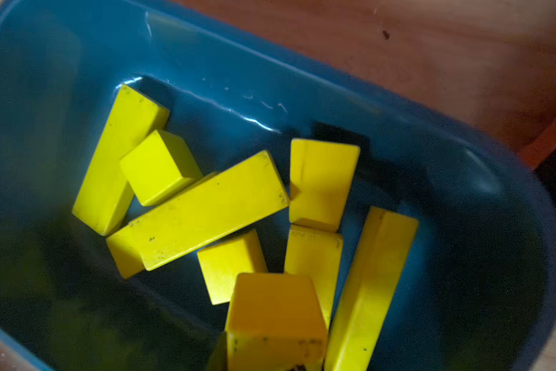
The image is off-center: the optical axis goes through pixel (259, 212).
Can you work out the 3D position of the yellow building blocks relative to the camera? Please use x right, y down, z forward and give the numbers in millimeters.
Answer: (-32, 3, 133)
